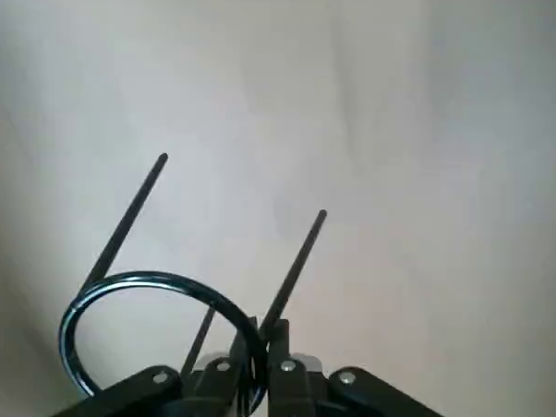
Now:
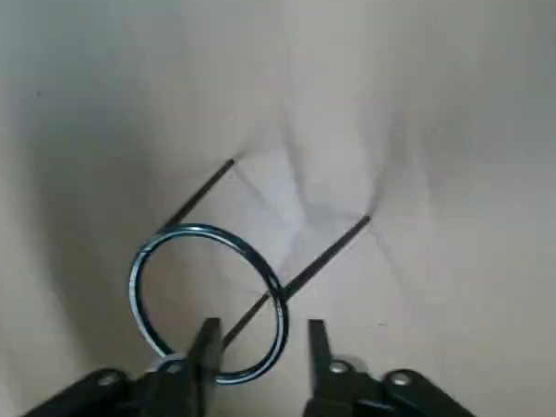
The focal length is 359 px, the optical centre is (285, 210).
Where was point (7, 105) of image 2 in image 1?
out of view
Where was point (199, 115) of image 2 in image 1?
[8, 166]
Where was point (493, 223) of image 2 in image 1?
[224, 255]
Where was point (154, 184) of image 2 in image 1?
out of view
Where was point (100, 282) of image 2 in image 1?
out of view
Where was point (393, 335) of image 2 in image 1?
[174, 325]
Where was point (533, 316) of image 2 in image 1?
[256, 313]
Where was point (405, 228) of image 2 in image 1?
[170, 256]
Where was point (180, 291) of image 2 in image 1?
[15, 296]
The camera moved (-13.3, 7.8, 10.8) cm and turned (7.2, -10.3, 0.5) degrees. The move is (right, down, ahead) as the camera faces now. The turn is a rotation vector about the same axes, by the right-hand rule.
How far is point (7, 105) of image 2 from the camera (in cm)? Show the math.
In image 1: out of view, so can't triangulate
Depth by eye ≈ 32.7 cm
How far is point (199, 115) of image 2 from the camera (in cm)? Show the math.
In image 1: (8, 166)
Lens distortion: small
With the camera's turn undone = (8, 166) rotated by (-7.2, 10.3, -0.5) degrees = (101, 216)
Parallax in y = 216 - 115 = 101 px
Pixels from centre = 216 - 210 = 6 px
Depth = (focal length · move down - pixels from centre · move ahead) / parallax = (359 · 7.8 - 6 · 10.8) / 101 = (2800.2 - 64.8) / 101 = 2735.4 / 101 = 27.1 cm
